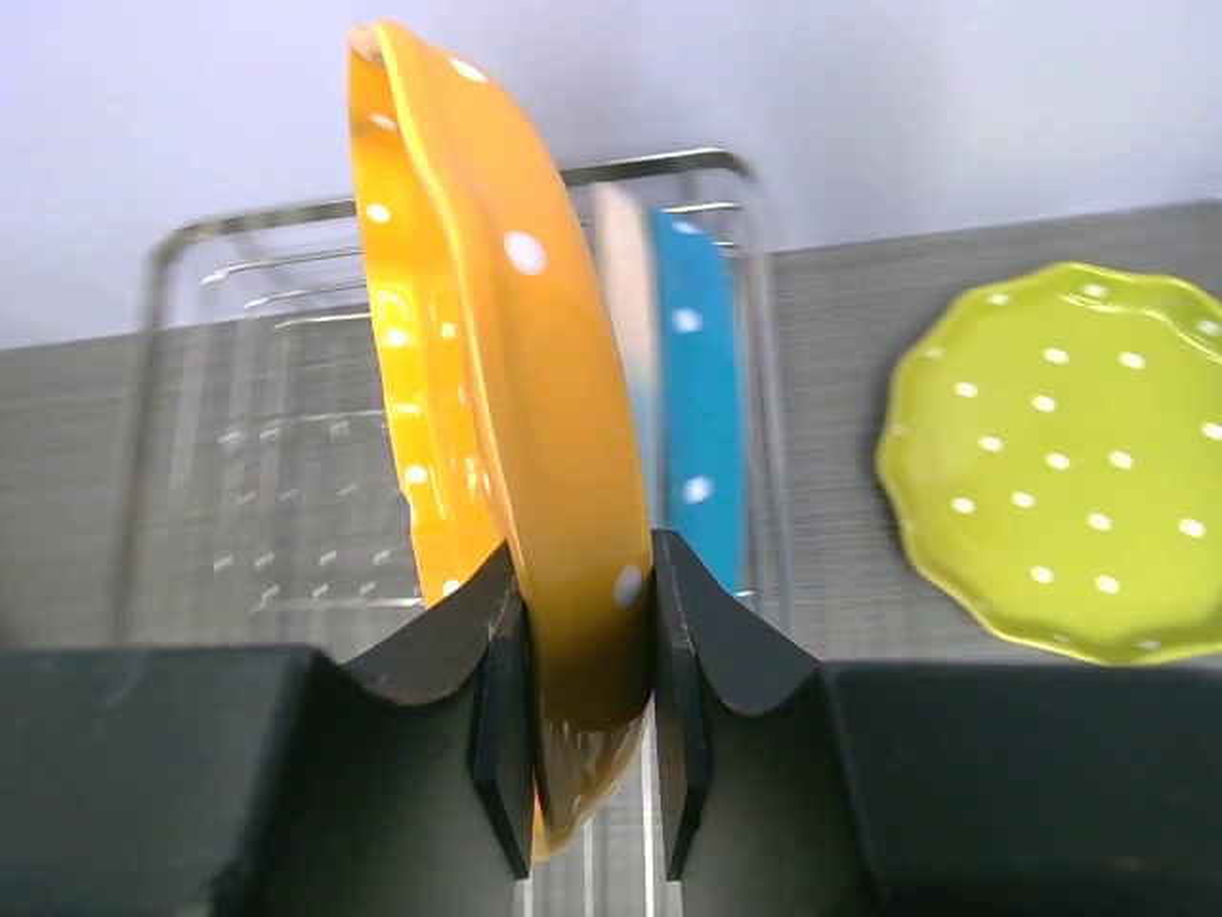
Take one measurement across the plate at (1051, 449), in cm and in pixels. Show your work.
Real size ≈ 18.7 cm
Opposite edges: (1049, 268), (1049, 648)
Size in pixels = 648 − 268 = 380 px
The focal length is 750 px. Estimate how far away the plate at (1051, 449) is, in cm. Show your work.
Depth = focal length × real size / size in pixels = 750 × 18.7 / 380 = 36.9 cm
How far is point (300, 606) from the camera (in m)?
0.439
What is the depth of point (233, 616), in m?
0.446
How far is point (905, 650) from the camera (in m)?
0.371
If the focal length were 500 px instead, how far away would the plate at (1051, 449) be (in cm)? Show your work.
Depth = focal length × real size / size in pixels = 500 × 18.7 / 380 = 24.6 cm
